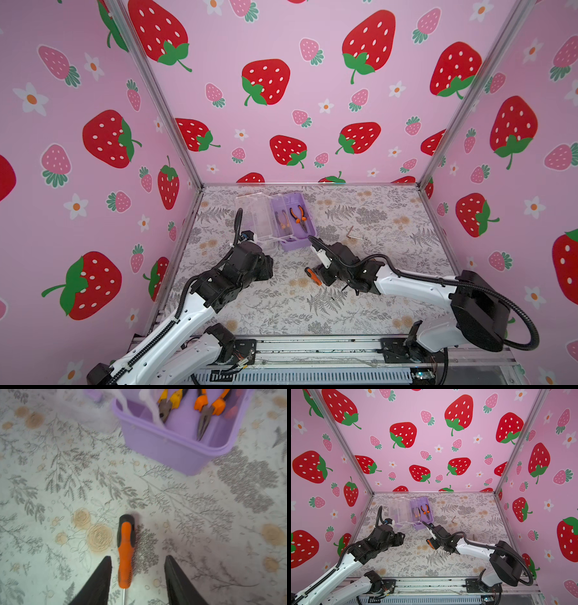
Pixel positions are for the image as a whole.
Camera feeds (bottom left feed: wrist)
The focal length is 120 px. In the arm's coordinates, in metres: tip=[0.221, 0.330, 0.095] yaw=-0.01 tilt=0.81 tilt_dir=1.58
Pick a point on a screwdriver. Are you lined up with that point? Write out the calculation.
Screwdriver: pixel (126, 557)
Where the gripper would land if lowered vertically: (138, 553)
Error right in the image ~ -0.015 m
Error up in the image ~ -0.003 m
Image right, in the arm's axes = (cos(yaw), sin(yaw)) = (cos(-0.01), sin(-0.01)) = (1.000, -0.010)
Image up, in the arm's axes = (-sin(yaw), cos(yaw)) = (0.010, 1.000)
Move = error right * image right + error up * image up = -0.015 * (1.000, -0.010) + (-0.003) * (0.010, 1.000) = (-0.015, -0.003) m
Target = tip + move = (0.221, 0.330) + (-0.015, -0.003) = (0.206, 0.327) m
Length of the move = sqrt((-0.015)**2 + (-0.003)**2) = 0.015 m
Lined up (within 0.02 m)? 0.015 < 0.02, so yes
